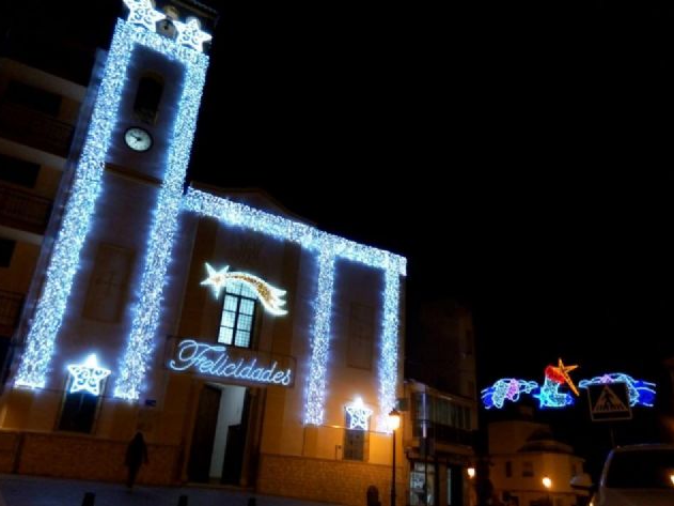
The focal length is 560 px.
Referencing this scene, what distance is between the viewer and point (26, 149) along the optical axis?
63.4ft

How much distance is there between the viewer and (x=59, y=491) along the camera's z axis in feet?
43.5

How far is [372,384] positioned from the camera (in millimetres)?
24426

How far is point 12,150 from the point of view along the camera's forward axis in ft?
63.7

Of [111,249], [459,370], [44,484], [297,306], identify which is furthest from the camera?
[459,370]

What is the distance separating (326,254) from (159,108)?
364 inches

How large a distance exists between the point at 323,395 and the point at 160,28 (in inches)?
657

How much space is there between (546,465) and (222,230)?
31832 mm

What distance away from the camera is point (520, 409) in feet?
159

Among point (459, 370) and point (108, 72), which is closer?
point (108, 72)

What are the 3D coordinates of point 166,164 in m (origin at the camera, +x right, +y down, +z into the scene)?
(-6.62, -3.43, 21.75)

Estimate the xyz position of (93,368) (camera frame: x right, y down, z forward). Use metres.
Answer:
(-7.92, 3.76, 18.26)

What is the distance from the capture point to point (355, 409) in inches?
927

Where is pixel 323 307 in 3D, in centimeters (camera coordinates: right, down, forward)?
(-60, 236, 2429)

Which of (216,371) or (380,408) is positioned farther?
(380,408)

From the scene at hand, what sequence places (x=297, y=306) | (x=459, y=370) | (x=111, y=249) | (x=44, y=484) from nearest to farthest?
(x=44, y=484) < (x=111, y=249) < (x=297, y=306) < (x=459, y=370)

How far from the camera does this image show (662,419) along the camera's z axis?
3935cm

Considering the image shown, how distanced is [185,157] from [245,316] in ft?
21.9

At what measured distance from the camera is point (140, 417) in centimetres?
1867

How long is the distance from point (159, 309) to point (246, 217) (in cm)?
542

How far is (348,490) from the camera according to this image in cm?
2203

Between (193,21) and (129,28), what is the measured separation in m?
2.92
